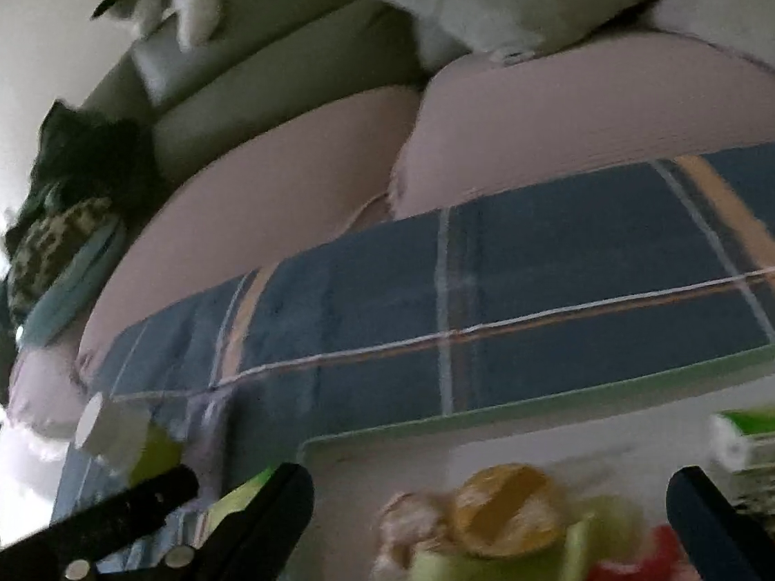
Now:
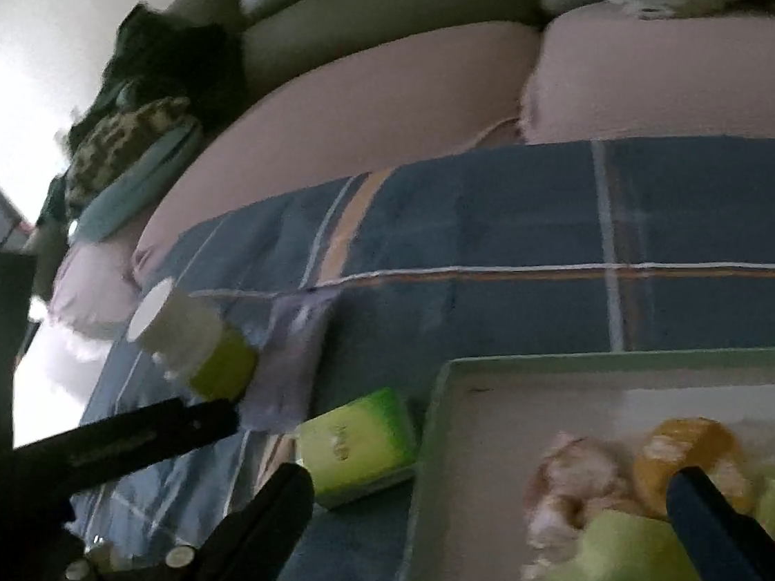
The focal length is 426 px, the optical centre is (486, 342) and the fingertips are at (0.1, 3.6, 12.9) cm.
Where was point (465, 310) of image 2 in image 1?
[329, 392]
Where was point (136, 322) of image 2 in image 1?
[80, 430]
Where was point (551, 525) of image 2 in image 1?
[384, 567]
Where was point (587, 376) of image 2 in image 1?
[420, 439]
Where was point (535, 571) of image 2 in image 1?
out of view
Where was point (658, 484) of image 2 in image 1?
[468, 526]
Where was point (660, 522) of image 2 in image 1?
[467, 559]
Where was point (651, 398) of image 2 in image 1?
[476, 451]
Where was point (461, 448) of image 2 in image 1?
[330, 511]
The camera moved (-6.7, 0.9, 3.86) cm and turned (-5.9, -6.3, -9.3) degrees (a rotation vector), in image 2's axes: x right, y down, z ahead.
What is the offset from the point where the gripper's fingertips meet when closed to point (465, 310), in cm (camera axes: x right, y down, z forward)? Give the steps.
In image 1: (329, 392)
Lens distortion: too large to triangulate
Depth by eye: about 25.1 cm
Right of the camera = (x - centre x) * depth / focal length = (465 - 486) * 25.1 / 426 = -1.2 cm
Down from the camera = (y - centre y) * depth / focal length = (310 - 342) * 25.1 / 426 = -1.9 cm
Offset = (right, down, depth) - fingertips = (-1.2, -1.9, 25.1) - (0.1, 3.6, 12.9) = (-1.3, -5.5, 12.2) cm
Between the fingers? no
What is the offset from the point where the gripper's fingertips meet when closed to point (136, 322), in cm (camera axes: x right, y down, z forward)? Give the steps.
In image 1: (80, 430)
Lens distortion: too large to triangulate
Depth by eye: about 20.7 cm
Right of the camera: about -22.8 cm
Down from the camera: about -1.3 cm
Offset = (right, down, depth) - fingertips = (-22.8, -1.3, 20.7) - (0.1, 3.6, 12.9) = (-22.9, -4.9, 7.8) cm
Between the fingers? no
